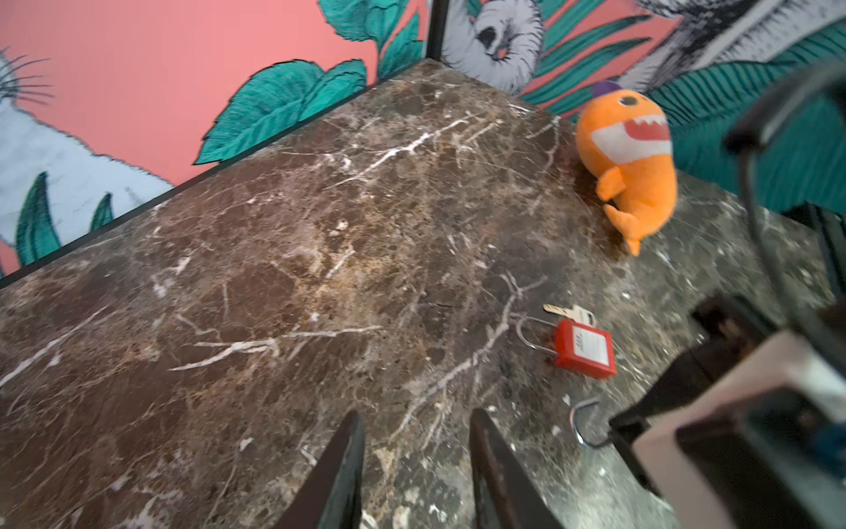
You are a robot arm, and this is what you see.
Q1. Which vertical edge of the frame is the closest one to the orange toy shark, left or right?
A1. right

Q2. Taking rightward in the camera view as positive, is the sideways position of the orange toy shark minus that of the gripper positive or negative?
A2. positive

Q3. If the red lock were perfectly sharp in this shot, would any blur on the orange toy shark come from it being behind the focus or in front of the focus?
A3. behind the focus

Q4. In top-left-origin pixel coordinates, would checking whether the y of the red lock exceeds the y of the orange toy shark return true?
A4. yes

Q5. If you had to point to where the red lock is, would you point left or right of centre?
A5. right

